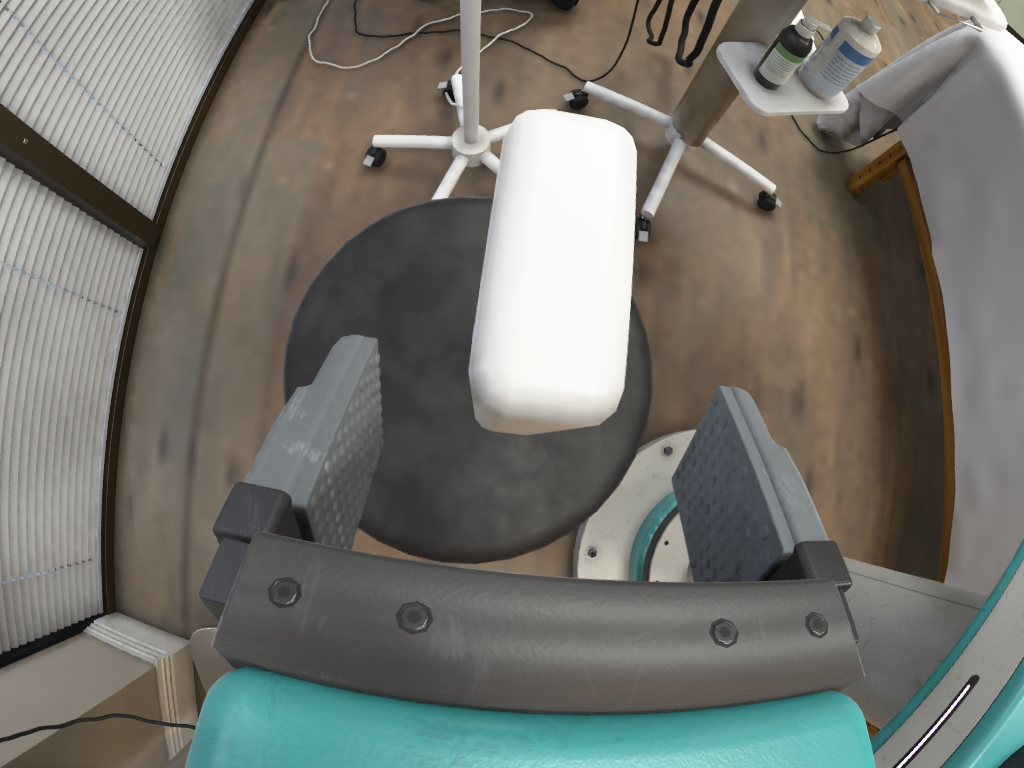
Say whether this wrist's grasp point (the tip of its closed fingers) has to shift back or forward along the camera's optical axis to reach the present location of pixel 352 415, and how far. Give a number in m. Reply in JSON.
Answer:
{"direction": "back", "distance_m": 0.031}

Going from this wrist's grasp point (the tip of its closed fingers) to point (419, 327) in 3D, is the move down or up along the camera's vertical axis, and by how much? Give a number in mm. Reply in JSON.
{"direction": "up", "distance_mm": 55}

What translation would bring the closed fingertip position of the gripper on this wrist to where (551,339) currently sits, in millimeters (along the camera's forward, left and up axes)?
(-5, -2, 20)

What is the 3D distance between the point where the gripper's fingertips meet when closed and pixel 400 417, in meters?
0.28

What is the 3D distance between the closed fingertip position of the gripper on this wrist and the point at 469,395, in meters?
0.27

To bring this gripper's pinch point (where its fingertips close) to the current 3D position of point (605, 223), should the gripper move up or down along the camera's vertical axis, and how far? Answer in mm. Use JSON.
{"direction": "up", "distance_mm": 54}

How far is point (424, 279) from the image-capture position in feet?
1.33

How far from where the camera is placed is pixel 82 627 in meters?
0.70

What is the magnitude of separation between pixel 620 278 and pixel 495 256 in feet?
0.11

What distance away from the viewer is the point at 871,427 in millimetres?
1012

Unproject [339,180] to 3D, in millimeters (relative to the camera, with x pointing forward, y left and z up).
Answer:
(992, 386, 455)

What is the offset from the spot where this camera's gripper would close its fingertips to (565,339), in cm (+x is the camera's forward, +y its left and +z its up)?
(-0.5, -0.6, 2.0)

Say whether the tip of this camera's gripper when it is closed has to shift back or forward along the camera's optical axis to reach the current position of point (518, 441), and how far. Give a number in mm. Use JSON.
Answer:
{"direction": "forward", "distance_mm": 263}

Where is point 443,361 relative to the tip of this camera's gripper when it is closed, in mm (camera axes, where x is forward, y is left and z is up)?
(267, 64, 27)

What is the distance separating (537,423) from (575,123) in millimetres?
91

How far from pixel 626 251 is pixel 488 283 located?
0.131ft

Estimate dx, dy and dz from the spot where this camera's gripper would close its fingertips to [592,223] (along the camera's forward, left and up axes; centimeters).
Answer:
(-0.1, -1.4, 5.3)

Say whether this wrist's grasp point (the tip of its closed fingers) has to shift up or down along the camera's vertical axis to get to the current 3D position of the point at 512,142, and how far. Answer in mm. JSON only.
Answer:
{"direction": "up", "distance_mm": 82}

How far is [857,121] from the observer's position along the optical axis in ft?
3.21

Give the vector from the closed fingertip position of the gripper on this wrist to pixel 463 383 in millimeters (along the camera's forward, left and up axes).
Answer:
(266, 47, 9)
